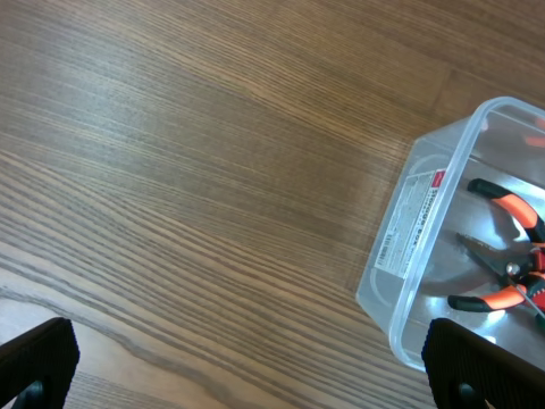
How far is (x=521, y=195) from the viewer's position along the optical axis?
35.2 cm

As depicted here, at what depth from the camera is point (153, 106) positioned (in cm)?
30.4

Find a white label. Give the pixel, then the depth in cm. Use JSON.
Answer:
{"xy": [411, 223], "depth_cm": 26.6}

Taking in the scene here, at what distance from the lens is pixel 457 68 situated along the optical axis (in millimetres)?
340

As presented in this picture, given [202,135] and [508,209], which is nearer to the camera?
[202,135]

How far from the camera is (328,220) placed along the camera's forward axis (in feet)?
1.076

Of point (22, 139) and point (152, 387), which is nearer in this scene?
point (22, 139)

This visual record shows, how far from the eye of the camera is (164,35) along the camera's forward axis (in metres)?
0.304

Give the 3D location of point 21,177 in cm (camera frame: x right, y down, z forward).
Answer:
(-20.7, -2.2, 29.1)

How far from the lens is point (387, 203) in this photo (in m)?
0.335

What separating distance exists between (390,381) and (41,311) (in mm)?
313

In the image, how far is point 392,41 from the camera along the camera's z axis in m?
0.331

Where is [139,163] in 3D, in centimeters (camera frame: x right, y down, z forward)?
(-11.2, -3.5, 30.4)

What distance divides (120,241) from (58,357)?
0.233m

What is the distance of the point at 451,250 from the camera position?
0.344 meters

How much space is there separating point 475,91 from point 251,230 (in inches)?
9.41

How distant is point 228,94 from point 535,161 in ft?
0.943
